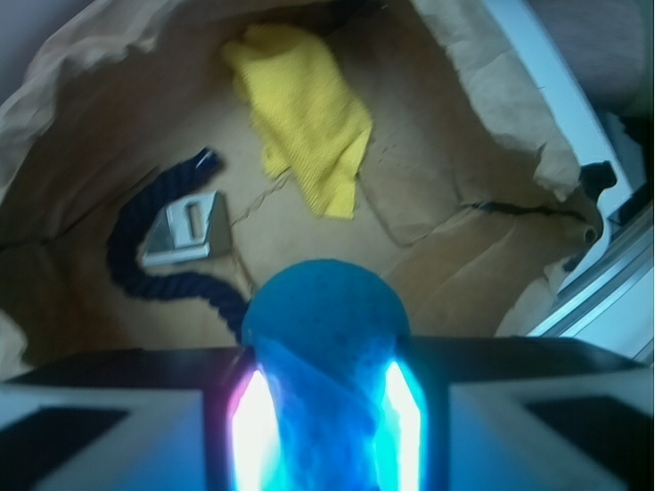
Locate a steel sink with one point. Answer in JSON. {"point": null}
Find a yellow cloth and give the pixel. Answer in JSON. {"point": [302, 118]}
